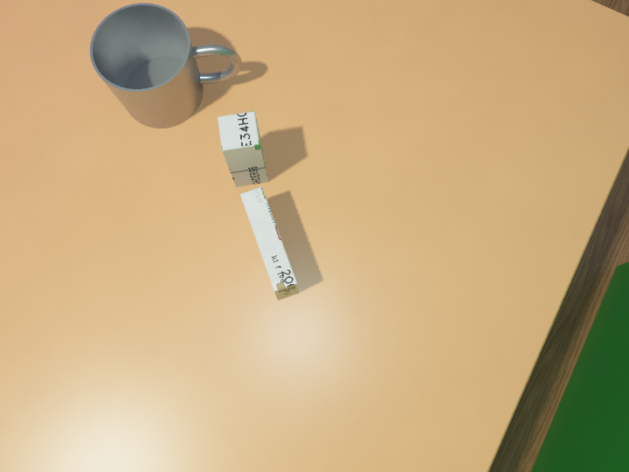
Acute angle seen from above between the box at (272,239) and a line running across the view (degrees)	70
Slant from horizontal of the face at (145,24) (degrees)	88
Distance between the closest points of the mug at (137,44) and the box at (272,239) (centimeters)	10.9
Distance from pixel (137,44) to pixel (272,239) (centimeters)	24.0
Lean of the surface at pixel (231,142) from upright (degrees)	90
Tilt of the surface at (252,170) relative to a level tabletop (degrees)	90
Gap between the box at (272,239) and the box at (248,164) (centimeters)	2.2
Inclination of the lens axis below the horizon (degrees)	75
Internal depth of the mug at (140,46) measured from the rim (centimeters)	7.6
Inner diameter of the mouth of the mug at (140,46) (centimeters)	8.2
